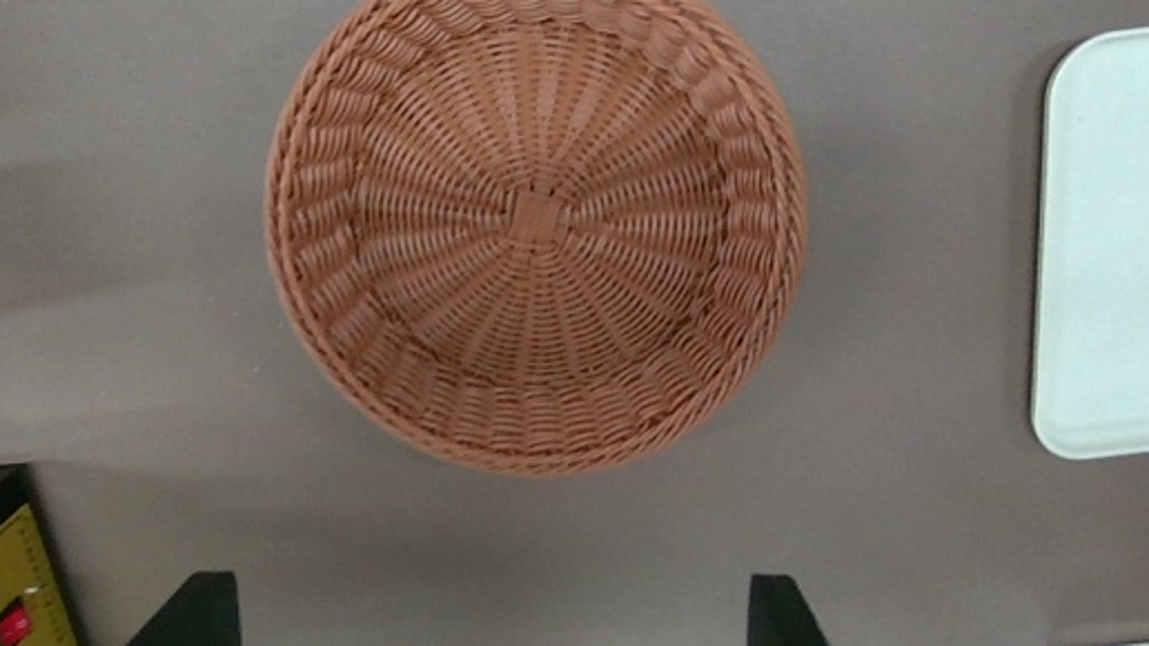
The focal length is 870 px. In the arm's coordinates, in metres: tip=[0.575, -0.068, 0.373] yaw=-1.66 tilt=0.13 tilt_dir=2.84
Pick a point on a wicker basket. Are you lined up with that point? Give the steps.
Wicker basket: pixel (535, 210)
Spot straight below the gripper: (557, 221)
Error right in the image ≈ -0.013 m
Error up in the image ≈ 0.007 m
Image right, in the arm's axes = (cos(yaw), sin(yaw)) = (cos(-1.66), sin(-1.66)) = (-0.089, -0.996)
Image up, in the arm's axes = (-sin(yaw), cos(yaw)) = (0.996, -0.089)
Move = error right · image right + error up · image up = -0.013 · (-0.089, -0.996) + 0.007 · (0.996, -0.089) = (0.008, 0.012) m
Target = tip + move = (0.575, -0.068) + (0.008, 0.012) = (0.583, -0.056) m
Length of the move = √(0.008² + 0.012²) = 0.014 m
Lined up (within 0.02 m)? 0.014 < 0.02, so yes
